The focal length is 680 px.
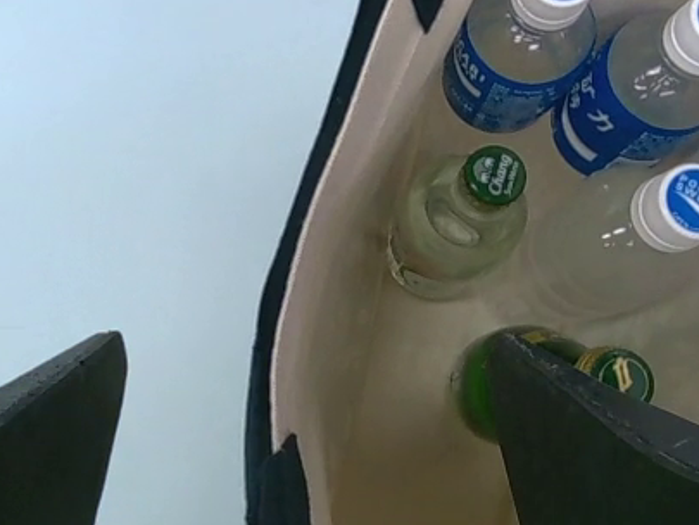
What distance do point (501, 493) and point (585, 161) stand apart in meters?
0.21

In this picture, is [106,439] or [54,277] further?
[54,277]

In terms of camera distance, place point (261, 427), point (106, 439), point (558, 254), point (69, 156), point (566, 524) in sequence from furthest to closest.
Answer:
point (69, 156), point (558, 254), point (261, 427), point (106, 439), point (566, 524)

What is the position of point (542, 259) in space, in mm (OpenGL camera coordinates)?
(93, 1, -334)

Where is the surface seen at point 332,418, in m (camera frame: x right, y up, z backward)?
(-0.010, -0.091, -0.395)

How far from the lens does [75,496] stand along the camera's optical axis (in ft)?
0.38

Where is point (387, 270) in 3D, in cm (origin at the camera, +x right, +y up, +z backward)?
(2.4, -0.5, -44.3)

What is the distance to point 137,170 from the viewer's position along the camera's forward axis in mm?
461

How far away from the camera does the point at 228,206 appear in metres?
0.46

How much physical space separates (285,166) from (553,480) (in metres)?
0.37

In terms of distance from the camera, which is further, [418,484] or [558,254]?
[418,484]

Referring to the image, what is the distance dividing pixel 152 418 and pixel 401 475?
0.533 feet

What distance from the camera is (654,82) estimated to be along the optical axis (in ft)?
0.99

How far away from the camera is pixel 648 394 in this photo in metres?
0.26

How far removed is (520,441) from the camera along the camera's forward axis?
13.1cm

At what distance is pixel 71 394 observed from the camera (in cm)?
11.5

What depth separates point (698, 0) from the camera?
0.27 meters

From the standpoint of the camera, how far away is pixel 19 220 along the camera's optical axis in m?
0.45

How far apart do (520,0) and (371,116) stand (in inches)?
4.18

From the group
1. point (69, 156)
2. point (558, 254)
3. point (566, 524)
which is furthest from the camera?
point (69, 156)

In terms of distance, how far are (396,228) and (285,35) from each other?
195 mm

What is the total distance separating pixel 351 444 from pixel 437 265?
5.49 inches

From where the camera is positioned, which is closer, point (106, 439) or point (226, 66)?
point (106, 439)
